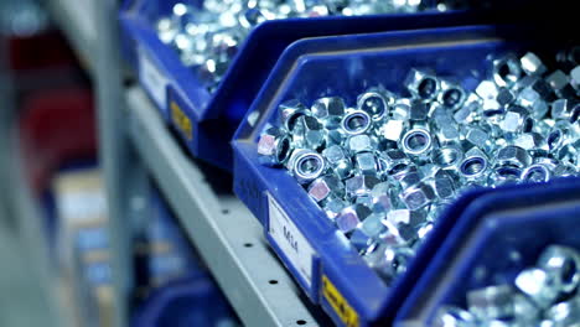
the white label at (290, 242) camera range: 65.1 cm
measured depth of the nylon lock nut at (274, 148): 68.1 cm
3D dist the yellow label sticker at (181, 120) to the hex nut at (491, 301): 31.0 cm
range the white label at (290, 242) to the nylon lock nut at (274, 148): 5.9 cm
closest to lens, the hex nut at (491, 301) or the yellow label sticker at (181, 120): The hex nut
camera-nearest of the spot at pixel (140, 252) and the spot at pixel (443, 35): The spot at pixel (443, 35)
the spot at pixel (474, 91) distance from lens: 75.3 cm
